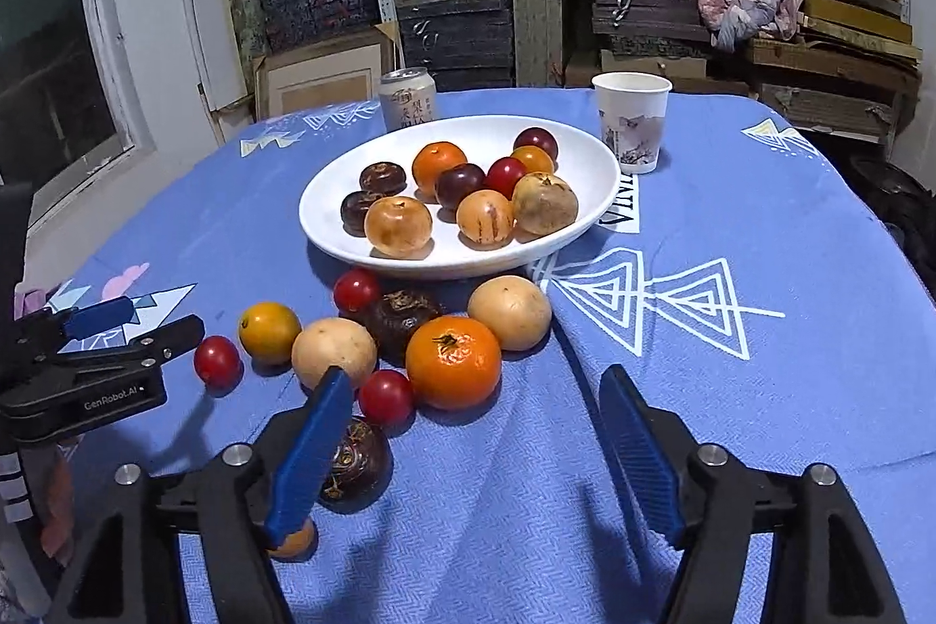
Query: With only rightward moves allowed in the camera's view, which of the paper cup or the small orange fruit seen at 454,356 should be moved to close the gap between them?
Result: The small orange fruit.
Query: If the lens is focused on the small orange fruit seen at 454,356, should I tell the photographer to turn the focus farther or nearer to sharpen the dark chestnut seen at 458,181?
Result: Farther.
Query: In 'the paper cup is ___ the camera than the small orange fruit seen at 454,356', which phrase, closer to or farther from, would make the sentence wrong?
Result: Closer to.
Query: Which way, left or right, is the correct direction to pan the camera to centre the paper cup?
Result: Right.
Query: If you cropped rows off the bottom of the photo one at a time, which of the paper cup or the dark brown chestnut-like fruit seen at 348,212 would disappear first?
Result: The dark brown chestnut-like fruit.
